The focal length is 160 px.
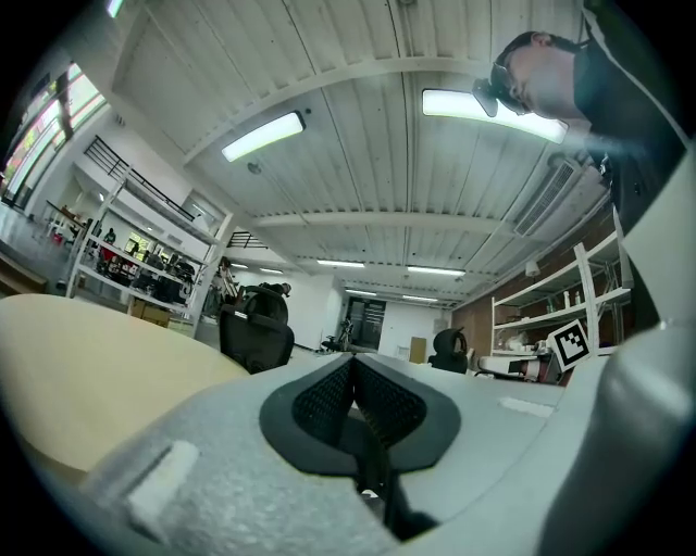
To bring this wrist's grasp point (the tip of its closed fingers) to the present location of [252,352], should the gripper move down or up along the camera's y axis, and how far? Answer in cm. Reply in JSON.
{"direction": "down", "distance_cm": 31.9}

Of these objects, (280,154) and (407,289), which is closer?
(280,154)

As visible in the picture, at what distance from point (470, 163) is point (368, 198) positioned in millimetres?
1386

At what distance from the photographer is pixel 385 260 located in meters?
4.03

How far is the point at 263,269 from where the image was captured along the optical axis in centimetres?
533.9

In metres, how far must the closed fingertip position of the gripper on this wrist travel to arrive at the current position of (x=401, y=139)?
1.95

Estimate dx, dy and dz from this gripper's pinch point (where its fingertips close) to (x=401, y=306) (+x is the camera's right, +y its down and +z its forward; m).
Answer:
(1.753, 1.066, 5.216)

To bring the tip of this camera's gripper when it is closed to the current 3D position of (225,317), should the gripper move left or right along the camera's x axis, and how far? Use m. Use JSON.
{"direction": "left", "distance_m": 0.674}

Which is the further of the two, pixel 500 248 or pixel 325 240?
pixel 325 240

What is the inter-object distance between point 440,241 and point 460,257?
78.5 centimetres

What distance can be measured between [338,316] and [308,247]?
257.6cm

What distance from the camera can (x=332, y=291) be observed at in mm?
5031

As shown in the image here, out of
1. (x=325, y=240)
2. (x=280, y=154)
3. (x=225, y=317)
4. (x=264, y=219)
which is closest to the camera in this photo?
(x=225, y=317)

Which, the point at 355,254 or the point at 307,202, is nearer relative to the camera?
the point at 307,202

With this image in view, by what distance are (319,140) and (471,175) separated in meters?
1.77

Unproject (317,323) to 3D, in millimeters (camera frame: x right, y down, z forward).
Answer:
(-979, 1502, 4805)

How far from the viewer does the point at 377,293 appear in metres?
5.22

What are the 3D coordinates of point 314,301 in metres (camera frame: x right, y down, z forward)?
(-1.066, 0.859, 4.968)

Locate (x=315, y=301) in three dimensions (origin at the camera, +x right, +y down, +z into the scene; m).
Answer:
(-1.030, 0.857, 4.957)

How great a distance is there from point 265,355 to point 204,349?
1.314 feet

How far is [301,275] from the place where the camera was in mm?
5219

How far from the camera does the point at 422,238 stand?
2855 mm

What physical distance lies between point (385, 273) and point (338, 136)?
3.63m

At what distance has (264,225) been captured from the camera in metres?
3.18

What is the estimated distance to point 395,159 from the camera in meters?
1.58

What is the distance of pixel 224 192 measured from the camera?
2.51m

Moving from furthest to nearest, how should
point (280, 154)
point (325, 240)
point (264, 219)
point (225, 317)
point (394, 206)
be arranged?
point (325, 240) → point (264, 219) → point (394, 206) → point (280, 154) → point (225, 317)
